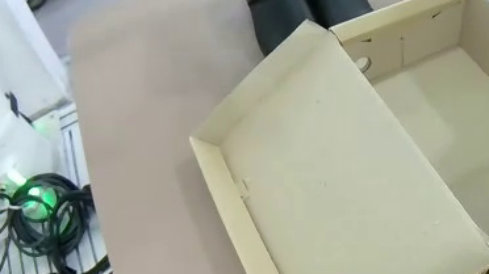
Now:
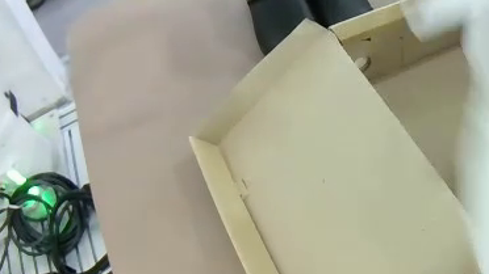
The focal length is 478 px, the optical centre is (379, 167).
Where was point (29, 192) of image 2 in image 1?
[30, 192]
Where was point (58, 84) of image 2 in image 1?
[59, 85]
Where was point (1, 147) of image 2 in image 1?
[2, 148]
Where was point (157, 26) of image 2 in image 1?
[157, 27]
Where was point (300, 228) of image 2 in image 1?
[300, 229]
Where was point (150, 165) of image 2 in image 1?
[151, 166]
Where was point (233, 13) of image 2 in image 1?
[233, 14]
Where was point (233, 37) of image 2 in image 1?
[233, 38]
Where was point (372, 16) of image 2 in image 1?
[372, 17]
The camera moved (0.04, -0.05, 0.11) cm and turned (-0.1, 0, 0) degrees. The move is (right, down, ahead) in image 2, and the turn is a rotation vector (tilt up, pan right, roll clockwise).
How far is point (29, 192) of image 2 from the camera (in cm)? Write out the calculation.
In image 1: (30, 192)
Lens distortion: too large to triangulate
Estimated depth ≈ 64.0 cm
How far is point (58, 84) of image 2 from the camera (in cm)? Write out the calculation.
In image 1: (59, 85)
Lens distortion: too large to triangulate
Estimated depth ≈ 169.0 cm
